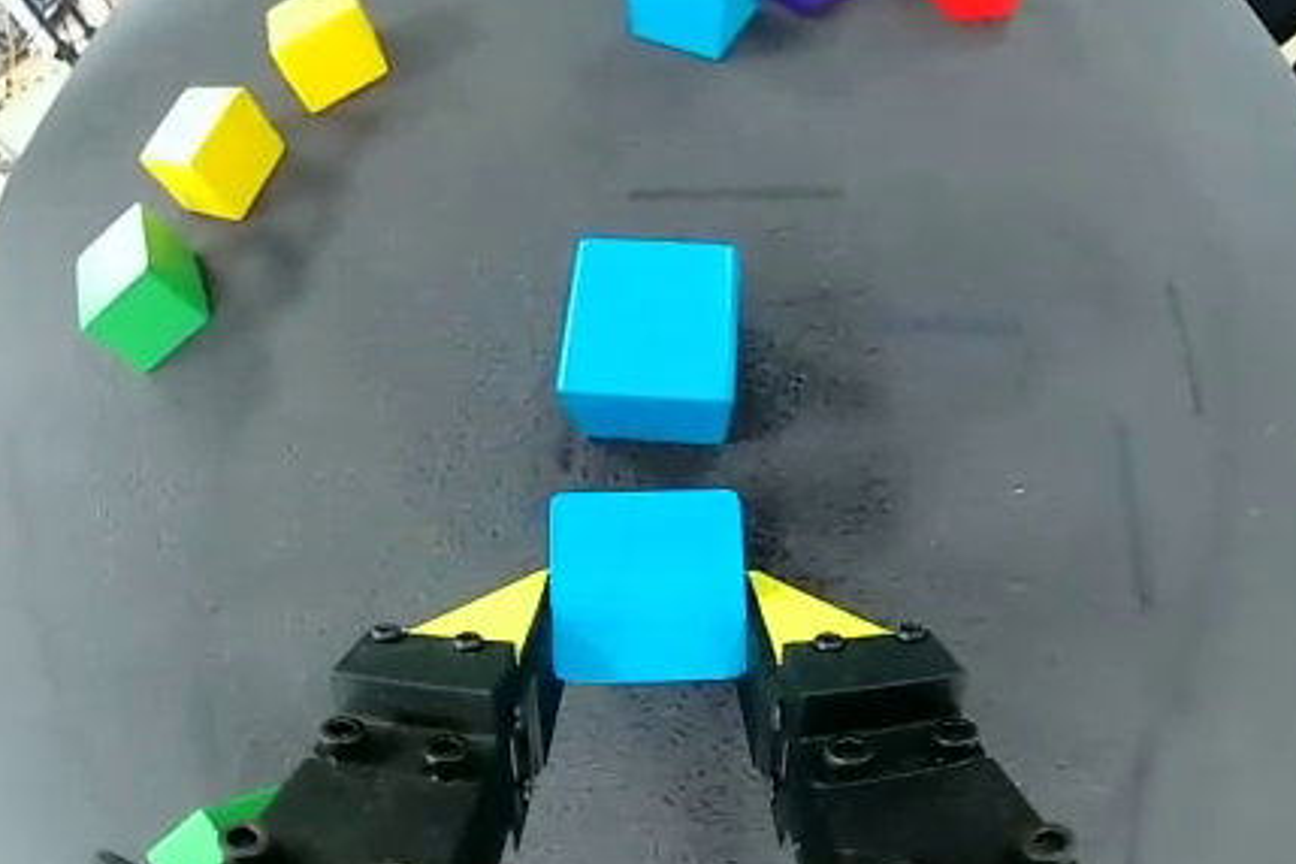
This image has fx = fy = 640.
[request] Does the blue cube seen at (648, 566) have a width smaller than 40 mm?
[reply] yep
[request] In comparison to the blue cube seen at (648, 566), how is the yellow cube seen at (327, 52) placed relative to the camera: farther or closer?
[reply] farther
[request] Which way across the photo must the blue cube seen at (648, 566) be dragged so that it reaches the yellow cube seen at (327, 52)? Answer right or left.
[reply] left
